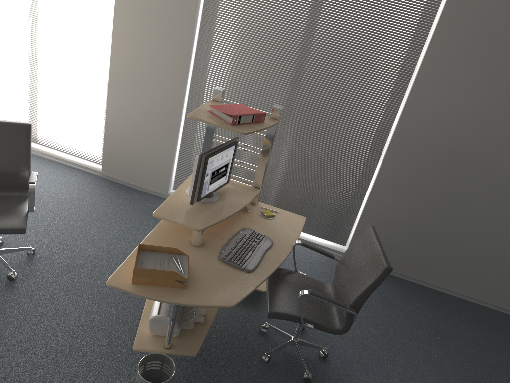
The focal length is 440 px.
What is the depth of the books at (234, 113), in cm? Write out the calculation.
Opposite edges: (215, 114), (266, 113)
Real size ≈ 36.0 cm
Apparent size = √((266 - 215)² + (114 - 113)²) = 51 px
Depth = focal length × real size / apparent size = 440 × 36.0 / 51 = 310.6 cm
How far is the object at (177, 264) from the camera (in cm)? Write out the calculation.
Opposite edges: (171, 254), (183, 273)
Real size ≈ 13.0 cm
Apparent size = √((183 - 171)² + (273 - 254)²) = 22 px
Depth = focal length × real size / apparent size = 440 × 13.0 / 22 = 260.0 cm
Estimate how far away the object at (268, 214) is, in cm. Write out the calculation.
Opposite edges: (259, 214), (274, 214)
Real size ≈ 12.0 cm
Apparent size = 274 - 259 = 15 px
Depth = focal length × real size / apparent size = 440 × 12.0 / 15 = 352.0 cm
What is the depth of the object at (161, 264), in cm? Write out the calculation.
Opposite edges: (136, 260), (188, 264)
Real size ≈ 30.7 cm
Apparent size = √((188 - 136)² + (264 - 260)²) = 52 px
Depth = focal length × real size / apparent size = 440 × 30.7 / 52 = 259.8 cm
